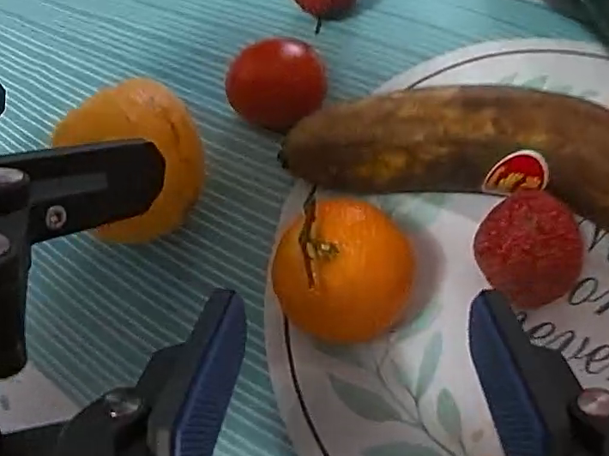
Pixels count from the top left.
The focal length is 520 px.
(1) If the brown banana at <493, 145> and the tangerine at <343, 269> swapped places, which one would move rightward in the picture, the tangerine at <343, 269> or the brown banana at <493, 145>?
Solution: The tangerine
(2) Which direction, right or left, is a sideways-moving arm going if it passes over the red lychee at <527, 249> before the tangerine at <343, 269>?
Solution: Left
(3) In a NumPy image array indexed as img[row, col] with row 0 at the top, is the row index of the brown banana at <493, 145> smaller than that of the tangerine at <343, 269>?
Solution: Yes
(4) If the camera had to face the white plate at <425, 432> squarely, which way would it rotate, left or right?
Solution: Right
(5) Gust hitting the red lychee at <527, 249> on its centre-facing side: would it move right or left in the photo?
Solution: Right
